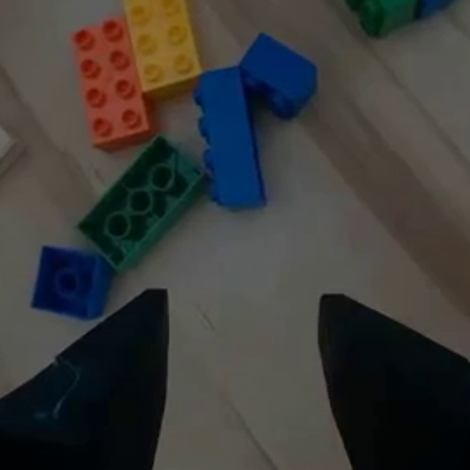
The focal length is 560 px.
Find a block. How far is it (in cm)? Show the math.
Pixel: (151, 196)
Opposite edges: (101, 251), (185, 157)
Span in the image = sqrt((185 - 101)**2 + (251 - 157)**2) = 126 px
True span ~ 6.3 cm
Distance = focal length * true span / span in the image = 560 * 6.3 / 126 = 28.0 cm
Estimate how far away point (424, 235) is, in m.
0.27
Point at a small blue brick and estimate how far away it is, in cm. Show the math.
Pixel: (279, 71)
Opposite edges: (247, 52), (308, 100)
Span in the image = sqrt((308 - 247)**2 + (100 - 52)**2) = 78 px
True span ~ 3.6 cm
Distance = focal length * true span / span in the image = 560 * 3.6 / 78 = 25.8 cm
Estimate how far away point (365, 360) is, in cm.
8.3
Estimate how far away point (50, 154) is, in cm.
31.1
